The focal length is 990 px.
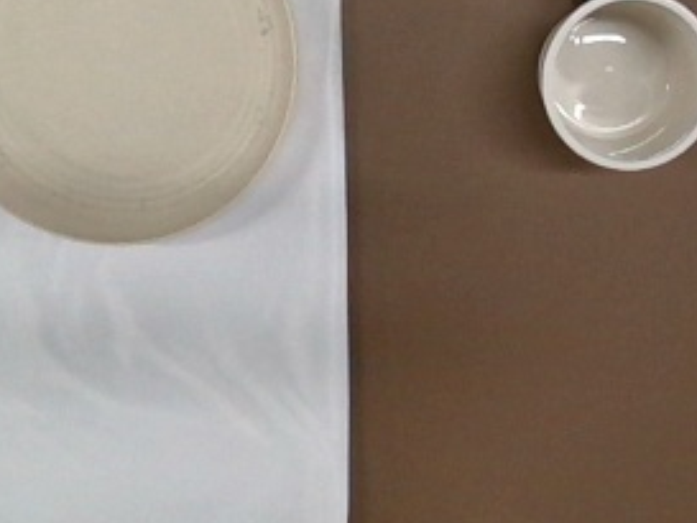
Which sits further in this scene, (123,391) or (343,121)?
(123,391)

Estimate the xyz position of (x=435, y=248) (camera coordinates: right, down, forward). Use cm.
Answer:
(5.6, -0.8, 62.7)

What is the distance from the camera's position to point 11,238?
0.650 meters

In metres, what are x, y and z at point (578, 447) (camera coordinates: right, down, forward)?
(0.153, 0.124, 0.648)

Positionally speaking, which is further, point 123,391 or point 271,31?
point 123,391

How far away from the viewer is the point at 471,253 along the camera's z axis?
0.625 metres

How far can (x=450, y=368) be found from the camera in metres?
0.645

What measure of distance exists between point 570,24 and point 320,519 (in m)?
0.366

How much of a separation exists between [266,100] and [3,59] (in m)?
0.160

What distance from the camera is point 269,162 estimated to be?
1.980 ft

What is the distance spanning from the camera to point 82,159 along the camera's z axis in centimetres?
62.6

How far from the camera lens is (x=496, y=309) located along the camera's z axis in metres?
0.632

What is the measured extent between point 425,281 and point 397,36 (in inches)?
6.10

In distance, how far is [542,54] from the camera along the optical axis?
0.571 meters

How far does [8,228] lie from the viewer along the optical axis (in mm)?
649

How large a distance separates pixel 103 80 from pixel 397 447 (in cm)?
29.8

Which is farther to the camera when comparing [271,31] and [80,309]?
[80,309]

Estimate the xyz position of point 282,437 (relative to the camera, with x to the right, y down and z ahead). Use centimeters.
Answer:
(-4.2, 11.5, 66.5)

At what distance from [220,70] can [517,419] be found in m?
0.292

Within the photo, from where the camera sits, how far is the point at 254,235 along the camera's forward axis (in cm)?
63.3

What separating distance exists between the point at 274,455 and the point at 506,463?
0.505 ft
